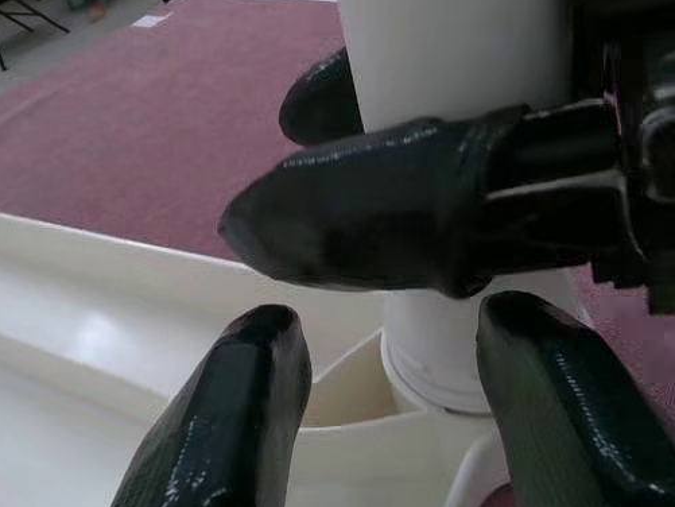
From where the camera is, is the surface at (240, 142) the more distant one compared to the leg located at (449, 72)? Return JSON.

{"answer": true}

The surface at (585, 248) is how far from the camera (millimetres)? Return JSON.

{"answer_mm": 72}

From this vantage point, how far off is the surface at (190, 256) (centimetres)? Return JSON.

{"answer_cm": 22.2}

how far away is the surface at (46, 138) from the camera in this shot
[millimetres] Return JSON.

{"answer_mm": 448}

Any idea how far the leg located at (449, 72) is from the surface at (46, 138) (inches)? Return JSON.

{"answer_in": 17.6}

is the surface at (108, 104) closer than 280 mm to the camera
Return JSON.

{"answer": false}

